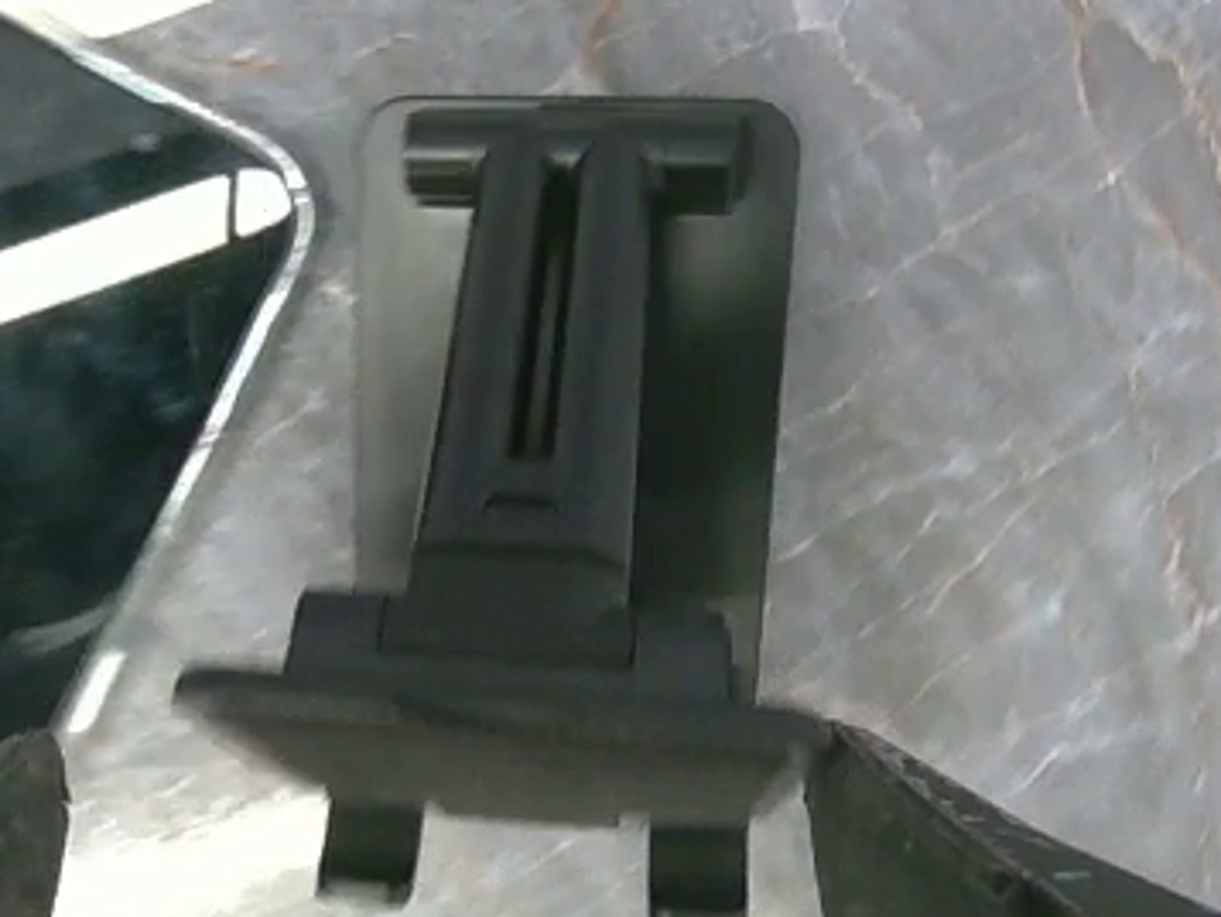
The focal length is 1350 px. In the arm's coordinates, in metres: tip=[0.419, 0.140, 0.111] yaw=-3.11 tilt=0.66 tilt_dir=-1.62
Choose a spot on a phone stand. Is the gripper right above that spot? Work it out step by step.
Phone stand: pixel (552, 508)
Spot straight below the gripper: (436, 767)
Gap right in the image ≈ 0.014 m
Gap up in the image ≈ 0.028 m
Image right, in the arm's axes = (cos(yaw), sin(yaw)) = (cos(-3.11), sin(-3.11)) = (-1.000, -0.032)
Image up, in the arm's axes = (-sin(yaw), cos(yaw)) = (0.032, -1.000)
Move = gap right × image right + gap up × image up = 0.014 × (-1.000, -0.032) + 0.028 × (0.032, -1.000) = (-0.013, -0.028) m
Goal = tip + move = (0.419, 0.140) + (-0.013, -0.028) = (0.406, 0.112) m
Distance to move = √((-0.013)² + (-0.028)²) = 0.031 m
Lined up (within 0.02 m)? 0.031 ≥ 0.02, so no
